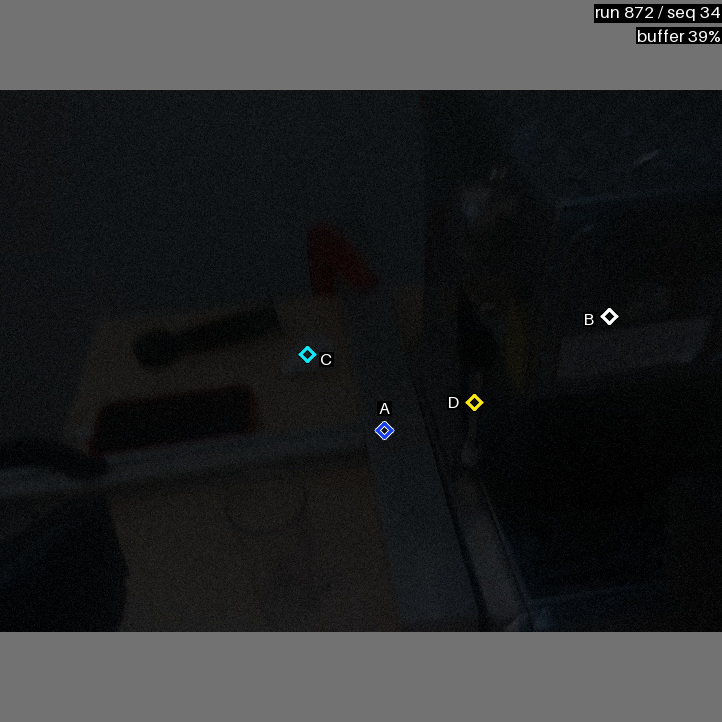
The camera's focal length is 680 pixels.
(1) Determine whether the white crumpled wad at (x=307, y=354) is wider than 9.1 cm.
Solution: no
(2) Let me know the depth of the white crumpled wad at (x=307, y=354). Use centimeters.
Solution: 68.9
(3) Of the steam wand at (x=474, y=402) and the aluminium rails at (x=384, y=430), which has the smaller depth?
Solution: steam wand
